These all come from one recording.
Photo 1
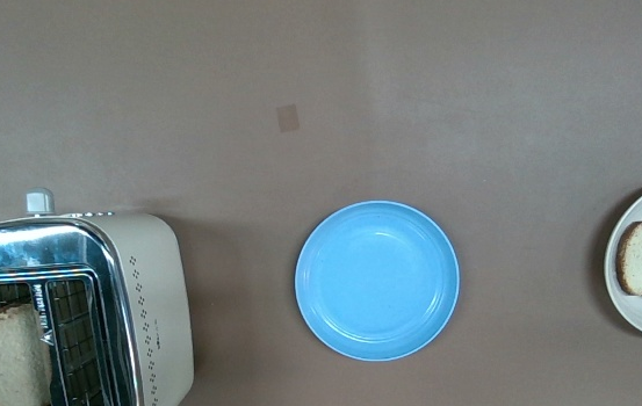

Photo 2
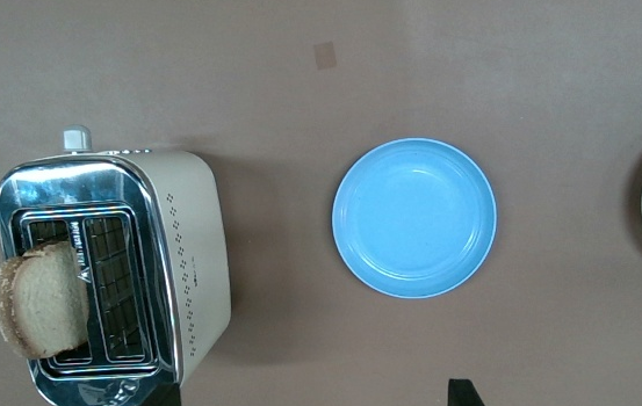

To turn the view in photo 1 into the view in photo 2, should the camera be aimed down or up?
Down.
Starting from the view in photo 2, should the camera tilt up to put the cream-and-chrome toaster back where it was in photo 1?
Yes.
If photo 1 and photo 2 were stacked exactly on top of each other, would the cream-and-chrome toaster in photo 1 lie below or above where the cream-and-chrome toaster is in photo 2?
Below.
